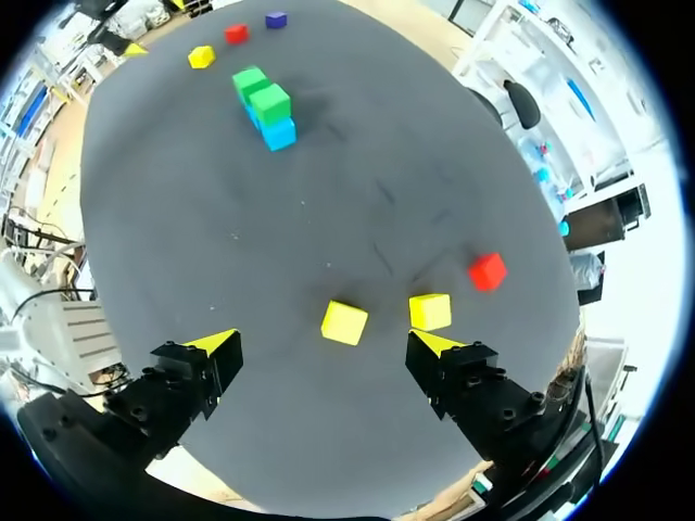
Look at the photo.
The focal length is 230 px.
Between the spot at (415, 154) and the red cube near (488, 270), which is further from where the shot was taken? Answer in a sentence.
I think the spot at (415, 154).
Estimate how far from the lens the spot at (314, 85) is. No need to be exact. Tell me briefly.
About 25cm from the camera.
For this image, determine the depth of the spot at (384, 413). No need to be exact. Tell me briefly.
Roughly 20cm from the viewpoint.
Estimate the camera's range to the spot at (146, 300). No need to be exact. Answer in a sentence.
It's about 19cm away.
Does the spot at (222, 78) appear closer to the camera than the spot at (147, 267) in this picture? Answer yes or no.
No
